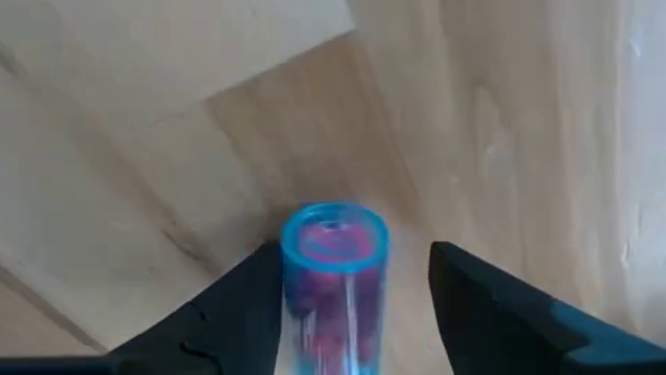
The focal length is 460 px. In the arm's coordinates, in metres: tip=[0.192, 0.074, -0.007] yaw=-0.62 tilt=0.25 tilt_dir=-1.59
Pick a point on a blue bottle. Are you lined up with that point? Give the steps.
Blue bottle: pixel (333, 309)
Where the gripper would land: (365, 259)
Error right in the image: about -0.010 m
Error up in the image: about -0.003 m
Image right, in the arm's axes = (cos(yaw), sin(yaw)) = (cos(-0.62), sin(-0.62)) = (0.814, -0.581)
Image up, in the arm's axes = (-sin(yaw), cos(yaw)) = (0.581, 0.814)
Move = error right * image right + error up * image up = -0.010 * (0.814, -0.581) + (-0.003) * (0.581, 0.814) = (-0.010, 0.003) m
Target = tip + move = (0.192, 0.074) + (-0.010, 0.003) = (0.182, 0.077) m
Length of the move = sqrt((-0.010)^2 + 0.003^2) = 0.010 m
Lined up (within 0.02 m)? 0.010 < 0.02, so yes
